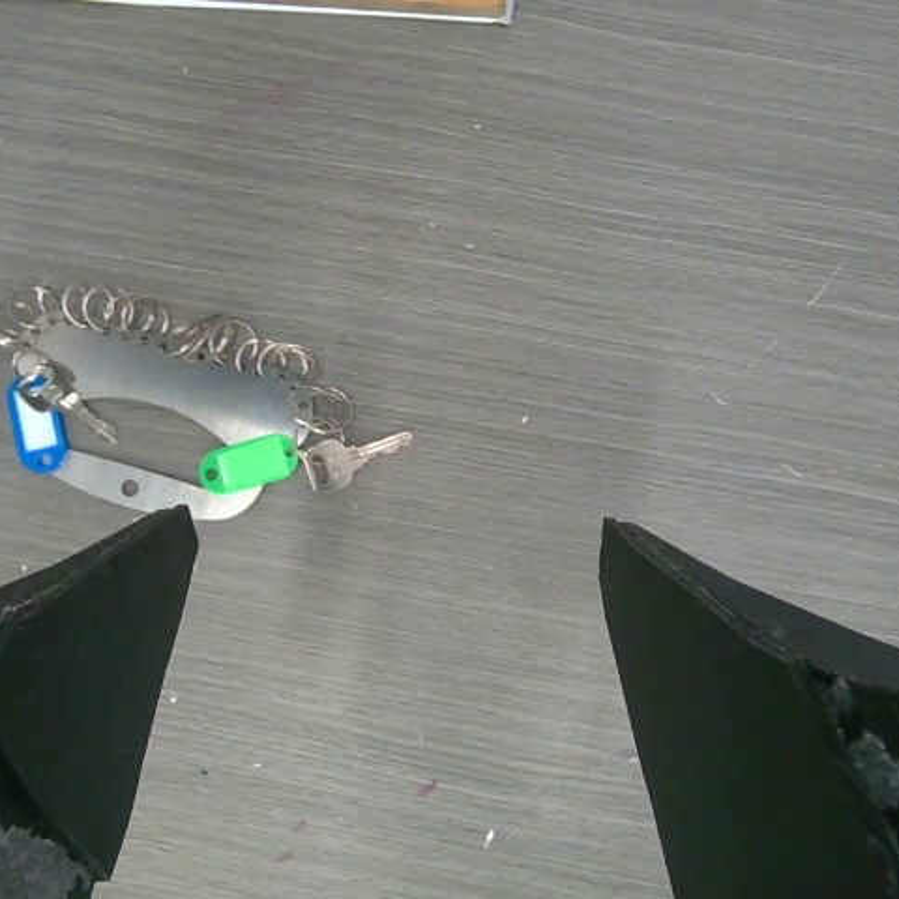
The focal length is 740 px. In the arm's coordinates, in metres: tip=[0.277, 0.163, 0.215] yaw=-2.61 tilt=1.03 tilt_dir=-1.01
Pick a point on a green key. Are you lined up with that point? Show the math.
Green key: at (263, 459)
Spot straight below the gripper: (414, 552)
Gap right in the image ~ -0.070 m
Gap up in the image ~ 0.042 m
Image right, in the arm's axes = (cos(yaw), sin(yaw)) = (cos(-2.61), sin(-2.61)) = (-0.862, -0.507)
Image up, in the arm's axes = (-sin(yaw), cos(yaw)) = (0.507, -0.862)
Move = gap right * image right + gap up * image up = -0.070 * (-0.862, -0.507) + 0.042 * (0.507, -0.862) = (0.082, -0.001) m
Goal = tip + move = (0.277, 0.163) + (0.082, -0.001) = (0.359, 0.162) m
Distance to move = sqrt(0.082**2 + (-0.001)**2) = 0.082 m
Lined up (within 0.02 m)? 0.082 >= 0.02, so no
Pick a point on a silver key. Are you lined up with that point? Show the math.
Silver key: at (330, 463)
Spot straight below the gripper: (414, 552)
Gap right in the image ~ -0.040 m
Gap up in the image ~ 0.042 m
Image right, in the arm's axes = (cos(yaw), sin(yaw)) = (cos(-2.61), sin(-2.61)) = (-0.862, -0.507)
Image up, in the arm's axes = (-sin(yaw), cos(yaw)) = (0.507, -0.862)
Move = gap right * image right + gap up * image up = -0.040 * (-0.862, -0.507) + 0.042 * (0.507, -0.862) = (0.056, -0.016) m
Goal = tip + move = (0.277, 0.163) + (0.056, -0.016) = (0.333, 0.147) m
Distance to move = sqrt(0.056**2 + (-0.016)**2) = 0.058 m
Lined up (within 0.02 m)? 0.058 >= 0.02, so no
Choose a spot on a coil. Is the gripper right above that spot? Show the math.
Coil: at (109, 309)
Spot straight below the gripper: (414, 552)
Gap right in the image ~ -0.151 m
Gap up in the image ~ 0.116 m
Image right, in the arm's axes = (cos(yaw), sin(yaw)) = (cos(-2.61), sin(-2.61)) = (-0.862, -0.507)
Image up, in the arm's axes = (-sin(yaw), cos(yaw)) = (0.507, -0.862)
Move = gap right * image right + gap up * image up = -0.151 * (-0.862, -0.507) + 0.116 * (0.507, -0.862) = (0.189, -0.023) m
Goal = tip + move = (0.277, 0.163) + (0.189, -0.023) = (0.466, 0.140) m
Distance to move = sqrt(0.189**2 + (-0.023)**2) = 0.190 m
Lined up (within 0.02 m)? 0.190 >= 0.02, so no
